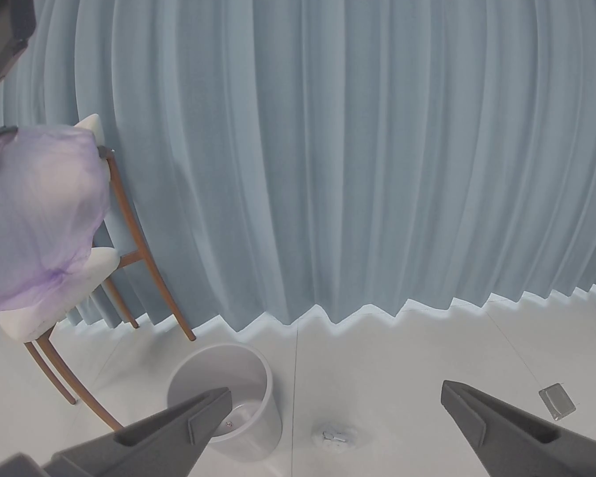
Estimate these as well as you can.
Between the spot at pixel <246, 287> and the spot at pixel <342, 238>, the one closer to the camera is the spot at pixel <342, 238>.
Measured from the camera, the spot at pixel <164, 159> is 60cm away.
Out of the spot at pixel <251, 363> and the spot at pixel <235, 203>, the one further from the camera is the spot at pixel <235, 203>.
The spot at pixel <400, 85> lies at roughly 49cm from the camera.
